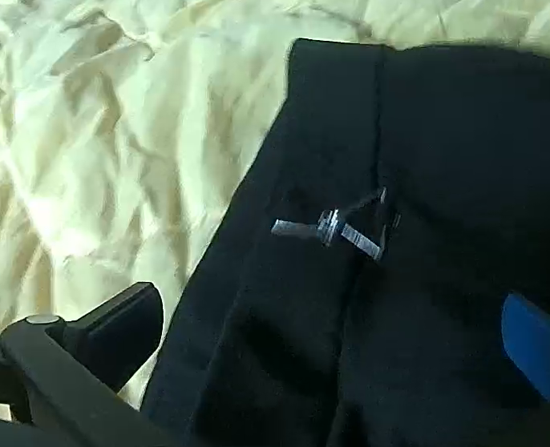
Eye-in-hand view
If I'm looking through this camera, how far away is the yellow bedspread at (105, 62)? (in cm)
33.9 cm.
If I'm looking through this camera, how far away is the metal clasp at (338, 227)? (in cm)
22.1 cm.
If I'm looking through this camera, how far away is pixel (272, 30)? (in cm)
31.6 cm.
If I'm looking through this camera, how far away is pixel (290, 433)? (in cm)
17.5 cm.
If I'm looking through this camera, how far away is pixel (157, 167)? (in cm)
27.8 cm.
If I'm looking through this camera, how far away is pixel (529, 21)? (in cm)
27.5 cm.
